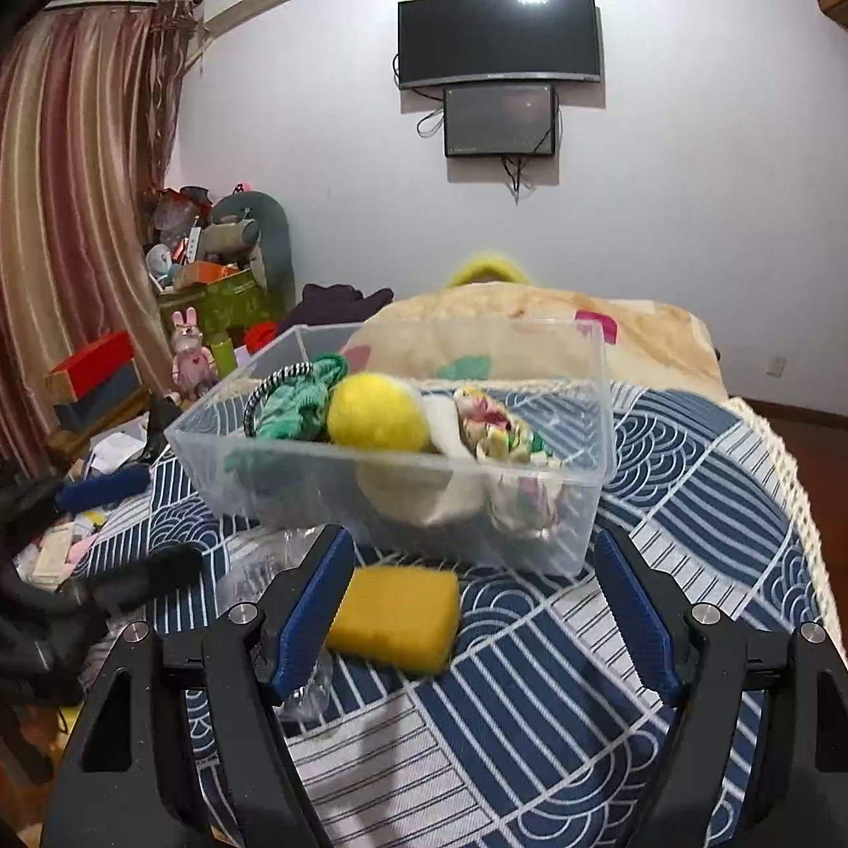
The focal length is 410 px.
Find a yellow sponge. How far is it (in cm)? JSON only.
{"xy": [397, 616], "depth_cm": 14.6}
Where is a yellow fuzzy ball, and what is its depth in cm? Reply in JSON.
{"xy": [372, 413], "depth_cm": 16.4}
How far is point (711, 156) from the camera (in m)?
1.01
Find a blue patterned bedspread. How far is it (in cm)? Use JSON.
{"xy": [535, 743], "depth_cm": 12.3}
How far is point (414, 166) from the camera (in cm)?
129.5
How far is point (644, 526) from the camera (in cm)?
19.8
